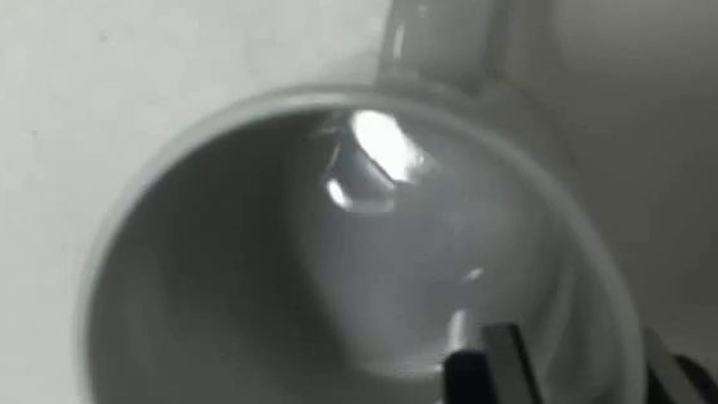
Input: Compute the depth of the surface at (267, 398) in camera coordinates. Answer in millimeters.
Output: Maybe 191 millimeters.
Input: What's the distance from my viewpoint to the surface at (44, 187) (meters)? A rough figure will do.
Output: About 0.24 meters.
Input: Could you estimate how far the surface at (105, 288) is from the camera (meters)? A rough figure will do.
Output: Estimated at 0.15 meters.
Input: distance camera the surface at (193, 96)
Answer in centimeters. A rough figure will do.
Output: Depth: 23 centimeters.
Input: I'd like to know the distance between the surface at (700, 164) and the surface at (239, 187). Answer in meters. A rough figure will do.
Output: 0.10 meters or so.
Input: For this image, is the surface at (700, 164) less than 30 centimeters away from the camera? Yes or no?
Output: Yes
